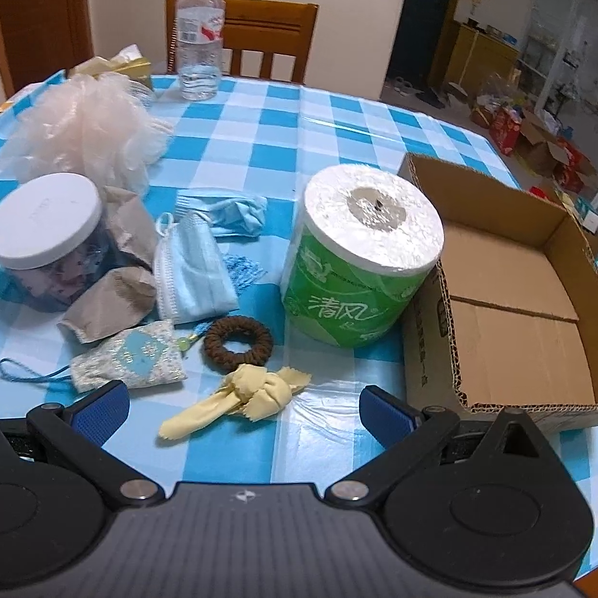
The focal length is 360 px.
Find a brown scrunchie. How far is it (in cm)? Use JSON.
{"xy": [256, 332], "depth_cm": 25.0}
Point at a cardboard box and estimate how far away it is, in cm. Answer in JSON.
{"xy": [512, 319], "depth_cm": 27.2}
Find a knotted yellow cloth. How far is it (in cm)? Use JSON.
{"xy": [253, 393], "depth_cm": 21.5}
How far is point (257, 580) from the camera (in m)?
0.04
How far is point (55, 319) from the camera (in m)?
0.26
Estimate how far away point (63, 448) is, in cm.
7.2
